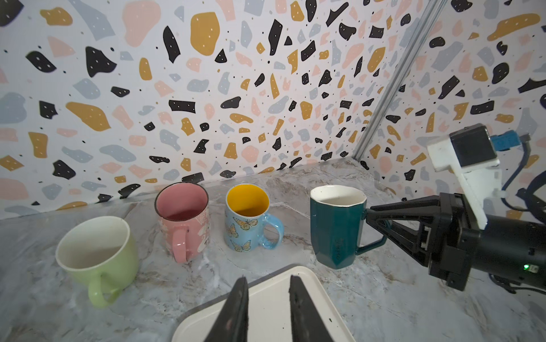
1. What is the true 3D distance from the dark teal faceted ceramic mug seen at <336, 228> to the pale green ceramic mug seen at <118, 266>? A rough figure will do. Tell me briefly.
Around 13 inches, point to point.
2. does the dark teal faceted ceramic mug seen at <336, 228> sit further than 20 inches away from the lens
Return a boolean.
False
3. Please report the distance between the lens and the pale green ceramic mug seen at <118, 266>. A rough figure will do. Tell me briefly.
It's roughly 11 inches from the lens.
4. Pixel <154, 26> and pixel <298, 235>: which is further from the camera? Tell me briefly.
Probably pixel <298, 235>.
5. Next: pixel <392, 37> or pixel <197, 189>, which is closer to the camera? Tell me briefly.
Looks like pixel <197, 189>.
